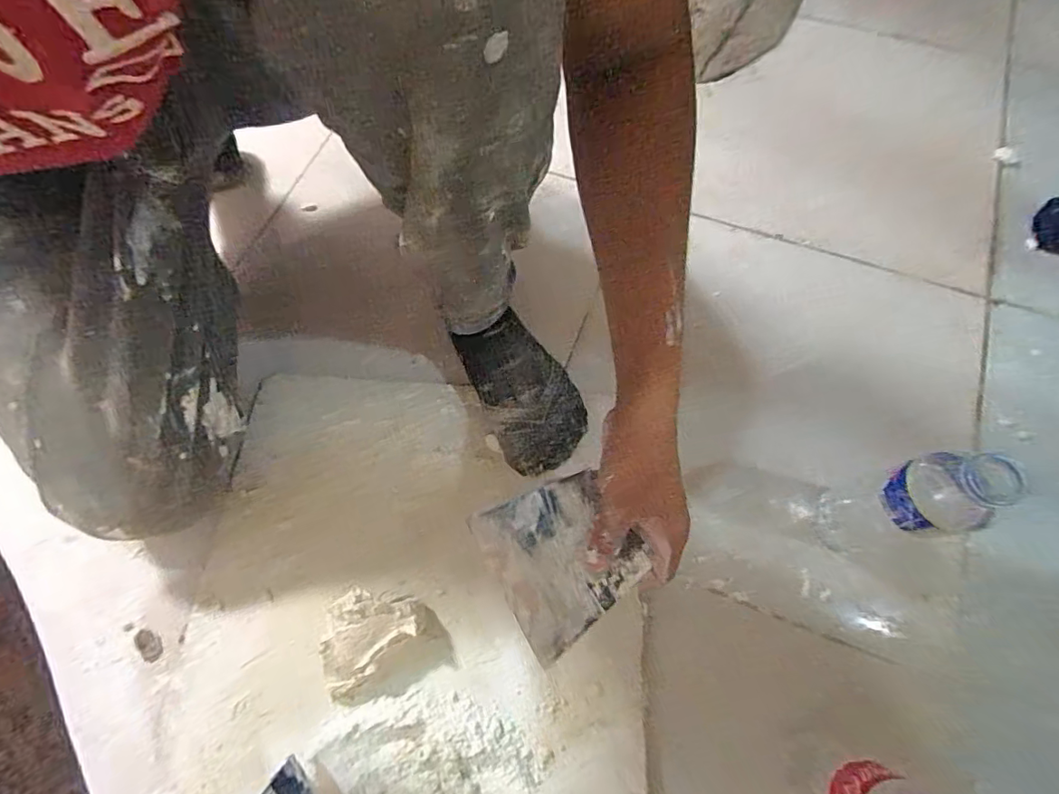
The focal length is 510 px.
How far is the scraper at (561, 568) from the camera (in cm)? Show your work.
Edge pixels: (478, 513), (553, 664)
Actual size ≈ 11.8 cm
Size in pixels = √((553 − 478)² + (664 − 513)²) = 169 px
Depth = focal length × actual size / size in pixels = 510 × 11.8 / 169 = 35.6 cm
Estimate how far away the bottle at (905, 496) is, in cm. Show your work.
Edge pixels: (813, 515), (1025, 481)
Actual size ≈ 16.7 cm
Size in pixels = √((1025 − 813)² + (515 − 481)²) = 215 px
Depth = focal length × actual size / size in pixels = 510 × 16.7 / 215 = 39.6 cm
